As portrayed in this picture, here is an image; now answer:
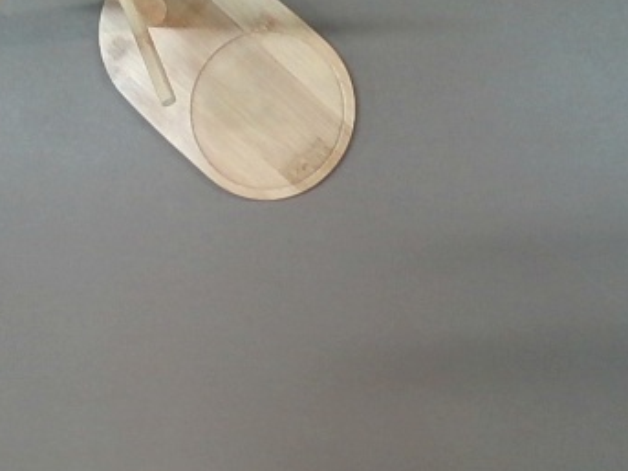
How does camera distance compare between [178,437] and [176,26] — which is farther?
[178,437]

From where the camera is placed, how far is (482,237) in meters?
0.595

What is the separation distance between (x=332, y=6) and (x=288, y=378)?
0.987 ft

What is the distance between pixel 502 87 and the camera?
1.915 feet

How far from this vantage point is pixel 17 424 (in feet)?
1.958

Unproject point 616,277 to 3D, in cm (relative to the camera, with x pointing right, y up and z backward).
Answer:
(24.8, -3.6, -60.2)

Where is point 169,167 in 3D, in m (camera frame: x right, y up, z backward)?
(-0.118, 0.054, -0.581)

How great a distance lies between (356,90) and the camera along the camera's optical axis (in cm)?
57.9

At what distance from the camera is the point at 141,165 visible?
0.580 meters

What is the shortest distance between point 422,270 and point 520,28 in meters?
0.201

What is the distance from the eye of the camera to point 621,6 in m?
0.581

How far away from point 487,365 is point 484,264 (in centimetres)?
8.6

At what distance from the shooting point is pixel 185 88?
56.8 centimetres

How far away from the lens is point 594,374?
1.998 feet

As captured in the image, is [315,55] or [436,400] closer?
[315,55]

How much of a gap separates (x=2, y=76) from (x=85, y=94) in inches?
2.67

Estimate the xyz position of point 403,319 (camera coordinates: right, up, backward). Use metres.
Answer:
(0.075, -0.071, -0.599)

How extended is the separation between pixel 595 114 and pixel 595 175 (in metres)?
0.047

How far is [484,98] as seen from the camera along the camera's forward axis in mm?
584

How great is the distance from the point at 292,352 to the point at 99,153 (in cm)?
22.9
